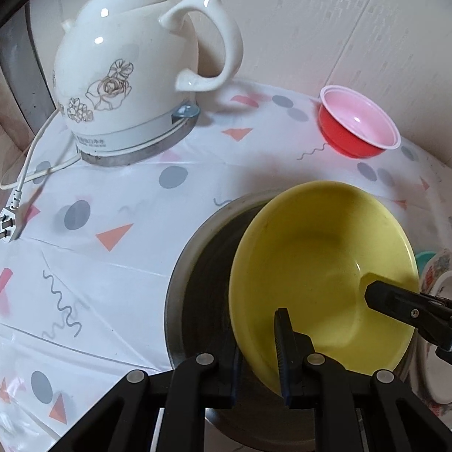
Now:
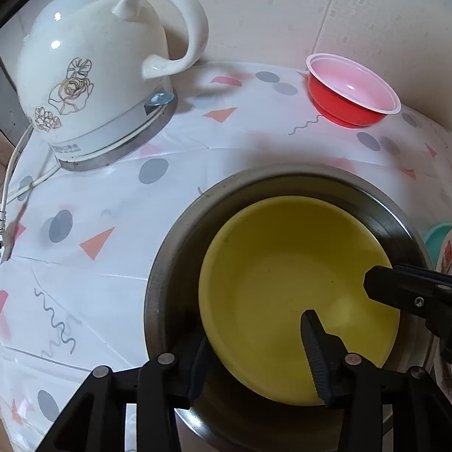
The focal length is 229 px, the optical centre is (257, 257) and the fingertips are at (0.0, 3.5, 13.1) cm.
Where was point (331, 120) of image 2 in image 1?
[336, 150]
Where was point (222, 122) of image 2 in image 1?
[238, 140]
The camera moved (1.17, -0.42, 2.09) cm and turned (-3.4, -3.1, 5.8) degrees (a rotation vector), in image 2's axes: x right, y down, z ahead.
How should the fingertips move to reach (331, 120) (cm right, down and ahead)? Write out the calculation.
In image 1: (336, 150)
Lens distortion: too large to triangulate
Estimated depth ≈ 19.6 cm
Right of the camera ≈ 7.6 cm
Down from the camera ≈ -14.0 cm
Offset = (right, down, depth) - fingertips = (7.6, -14.0, 19.6) - (0.0, 3.5, 13.1) = (7.6, -17.5, 6.5) cm
Would closing now pinch that exact spot? no
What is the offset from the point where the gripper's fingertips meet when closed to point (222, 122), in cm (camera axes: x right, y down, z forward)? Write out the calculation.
In image 1: (238, 140)
Lens distortion: too large to triangulate
Estimated depth ≈ 17.6 cm
Right of the camera ≈ -3.1 cm
Down from the camera ≈ -12.0 cm
Offset = (right, down, depth) - fingertips = (-3.1, -12.0, 17.6) - (0.0, 3.5, 13.1) = (-3.1, -15.5, 4.5) cm
Would closing now pinch that exact spot? no
